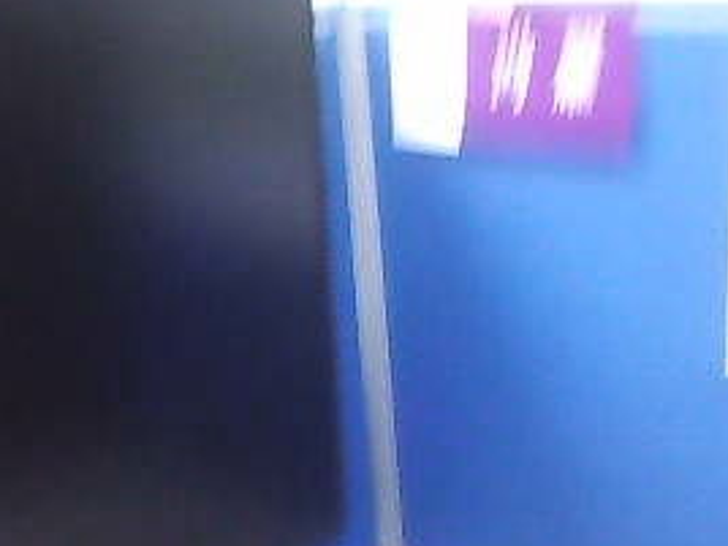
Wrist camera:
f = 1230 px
- What's the z-distance of the point at (397, 416) from the camera?
- 92.5 centimeters
- Using depth, how far is the point at (96, 267) from the point at (677, 82)?
- 35.9 centimeters
- How far into the scene is the point at (397, 392), counting from the camera?
- 91.8 centimeters
- Tell me if the point at (96, 267) is beyond 30 centimeters from the camera. (yes/no)
- Yes
- Estimate, in the real 3D scene, the distance from the point at (615, 544) to the point at (44, 183).
- 49.5 centimeters
